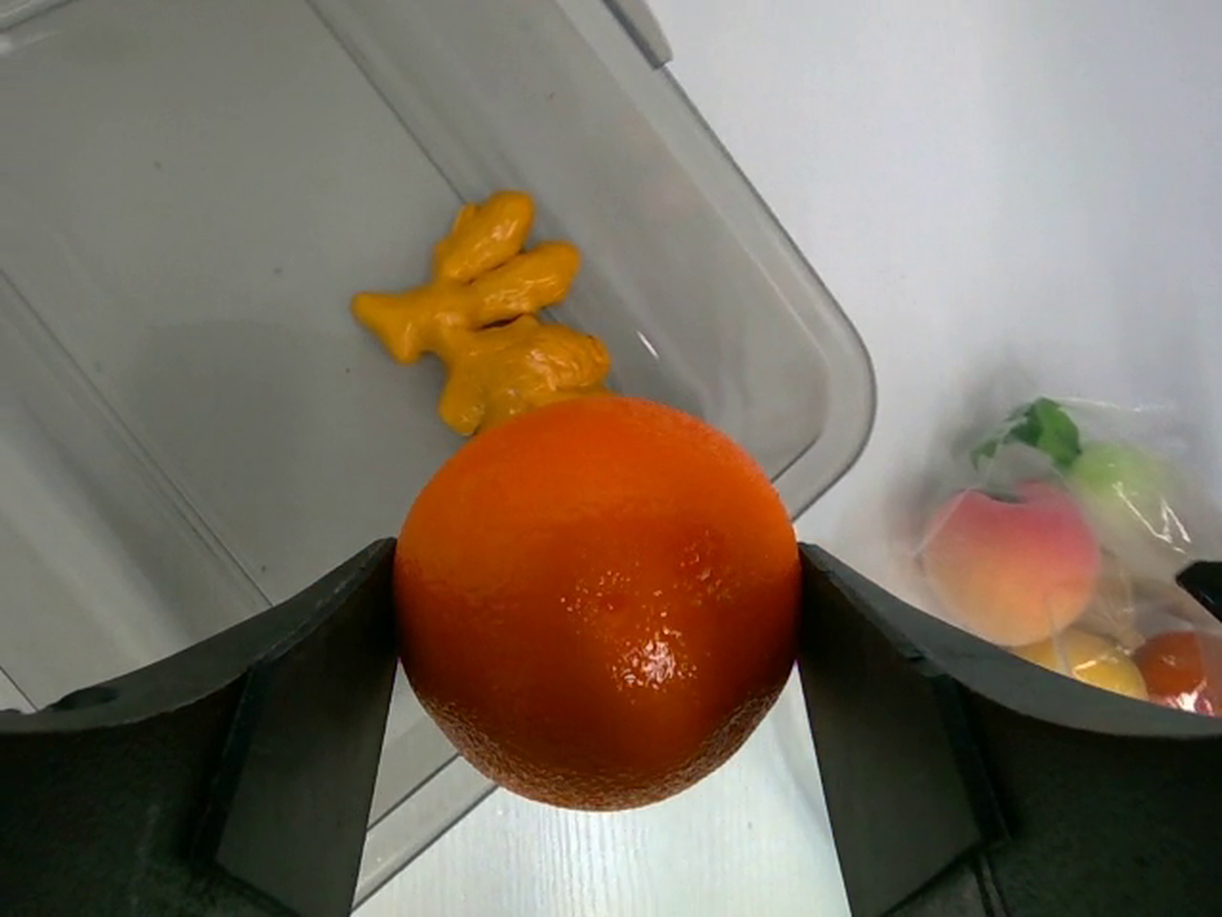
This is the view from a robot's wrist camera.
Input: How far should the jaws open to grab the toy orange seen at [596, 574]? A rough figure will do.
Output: 7 cm.
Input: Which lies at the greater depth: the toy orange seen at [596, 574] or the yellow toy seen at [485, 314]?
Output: The yellow toy.
